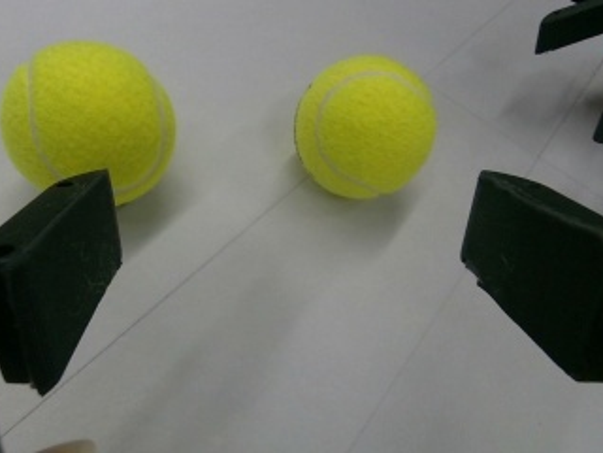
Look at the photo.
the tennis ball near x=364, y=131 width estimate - 62 millimeters.
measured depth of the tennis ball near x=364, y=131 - 169 millimeters.
